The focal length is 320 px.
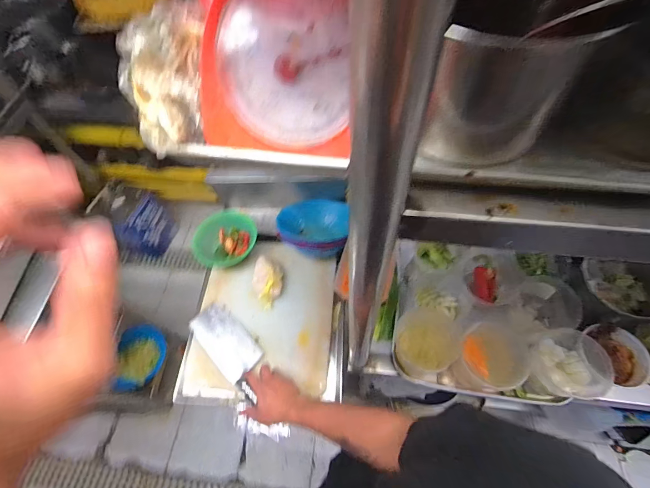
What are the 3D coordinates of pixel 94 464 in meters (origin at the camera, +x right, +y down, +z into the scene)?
(-0.941, 0.901, 1.306)

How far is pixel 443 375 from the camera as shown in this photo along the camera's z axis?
624 millimetres

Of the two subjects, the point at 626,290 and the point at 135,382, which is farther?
the point at 135,382

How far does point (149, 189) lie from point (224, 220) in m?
1.03

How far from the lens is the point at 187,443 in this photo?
132.2cm

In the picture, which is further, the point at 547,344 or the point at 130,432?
the point at 130,432

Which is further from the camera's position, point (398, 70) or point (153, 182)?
point (153, 182)

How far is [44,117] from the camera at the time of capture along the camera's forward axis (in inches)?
50.00

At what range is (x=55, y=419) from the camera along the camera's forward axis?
137mm

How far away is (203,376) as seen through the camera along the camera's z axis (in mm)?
751

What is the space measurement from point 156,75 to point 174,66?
1.5cm

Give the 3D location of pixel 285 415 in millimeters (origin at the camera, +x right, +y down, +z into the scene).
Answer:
(-73, 319, 597)

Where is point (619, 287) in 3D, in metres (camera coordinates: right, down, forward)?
(0.603, 0.089, 0.655)

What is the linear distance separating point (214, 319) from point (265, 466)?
33.07 inches

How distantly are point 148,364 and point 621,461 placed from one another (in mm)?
1818

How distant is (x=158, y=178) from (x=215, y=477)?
1.41 meters

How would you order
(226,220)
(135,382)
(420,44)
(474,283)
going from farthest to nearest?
(135,382) > (226,220) > (474,283) > (420,44)

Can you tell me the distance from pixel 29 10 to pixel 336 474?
6.495 ft

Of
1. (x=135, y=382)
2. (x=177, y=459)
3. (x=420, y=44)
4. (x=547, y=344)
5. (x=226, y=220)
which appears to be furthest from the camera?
(x=177, y=459)

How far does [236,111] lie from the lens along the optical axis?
234 millimetres

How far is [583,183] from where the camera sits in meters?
0.20

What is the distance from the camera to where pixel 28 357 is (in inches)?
4.98

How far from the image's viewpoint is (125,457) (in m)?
1.32
